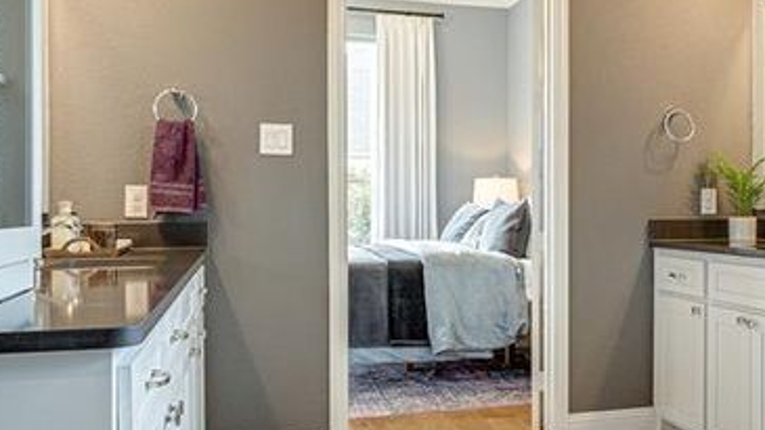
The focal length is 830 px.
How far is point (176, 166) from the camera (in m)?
2.961
